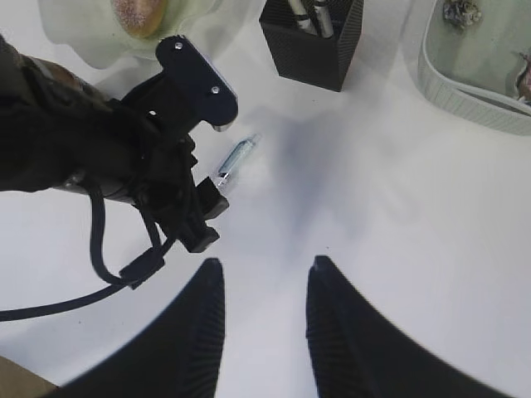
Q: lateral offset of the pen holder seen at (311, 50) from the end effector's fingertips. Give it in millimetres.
right 49mm
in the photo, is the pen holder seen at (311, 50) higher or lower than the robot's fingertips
higher
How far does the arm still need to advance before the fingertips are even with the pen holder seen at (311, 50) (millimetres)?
280mm
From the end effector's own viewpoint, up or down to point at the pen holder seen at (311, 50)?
up
